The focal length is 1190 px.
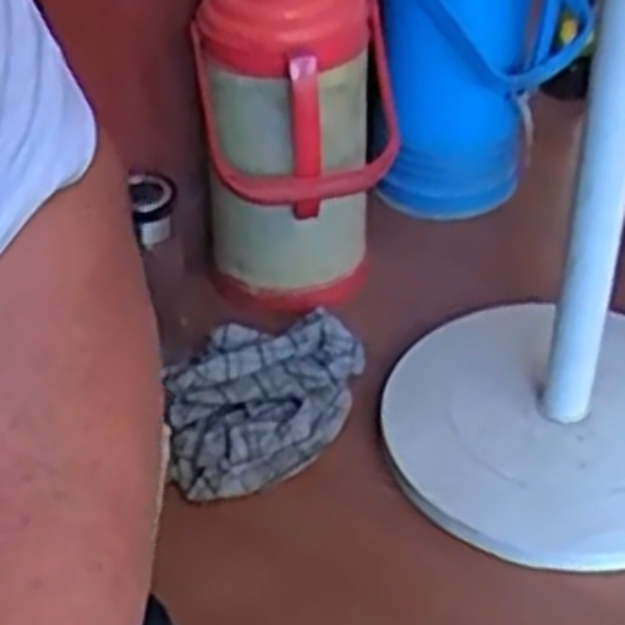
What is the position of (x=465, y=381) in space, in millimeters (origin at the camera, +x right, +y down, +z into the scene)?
(132, 61, 1055)

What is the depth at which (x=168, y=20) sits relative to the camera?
103.1 cm

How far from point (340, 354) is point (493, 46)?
0.313 meters

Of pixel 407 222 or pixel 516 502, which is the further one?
pixel 407 222

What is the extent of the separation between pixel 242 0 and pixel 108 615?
800mm

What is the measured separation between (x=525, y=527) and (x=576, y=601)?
7.6 centimetres

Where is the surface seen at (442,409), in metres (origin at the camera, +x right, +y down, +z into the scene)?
(0.111, 0.084, 1.041)

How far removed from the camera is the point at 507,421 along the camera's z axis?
1.024 meters

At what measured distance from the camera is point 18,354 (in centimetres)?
30.4

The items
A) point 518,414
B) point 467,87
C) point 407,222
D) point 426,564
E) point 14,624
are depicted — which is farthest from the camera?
point 407,222

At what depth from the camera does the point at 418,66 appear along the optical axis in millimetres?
1192

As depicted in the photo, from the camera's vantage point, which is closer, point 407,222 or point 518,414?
point 518,414

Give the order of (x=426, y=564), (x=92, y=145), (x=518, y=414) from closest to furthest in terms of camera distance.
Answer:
1. (x=92, y=145)
2. (x=426, y=564)
3. (x=518, y=414)

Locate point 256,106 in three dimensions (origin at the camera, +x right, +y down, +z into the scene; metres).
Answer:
(-0.049, -0.173, 1.031)

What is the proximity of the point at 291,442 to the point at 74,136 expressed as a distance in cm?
71.8

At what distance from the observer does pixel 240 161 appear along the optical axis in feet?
3.436

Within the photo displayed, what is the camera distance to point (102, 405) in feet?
0.996

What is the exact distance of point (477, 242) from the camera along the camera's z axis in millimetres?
1272

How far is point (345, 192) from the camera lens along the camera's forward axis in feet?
3.521

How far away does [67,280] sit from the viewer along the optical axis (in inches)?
12.53

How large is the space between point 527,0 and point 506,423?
15.28 inches

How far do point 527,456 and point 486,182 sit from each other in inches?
14.70

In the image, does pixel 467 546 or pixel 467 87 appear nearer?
pixel 467 546
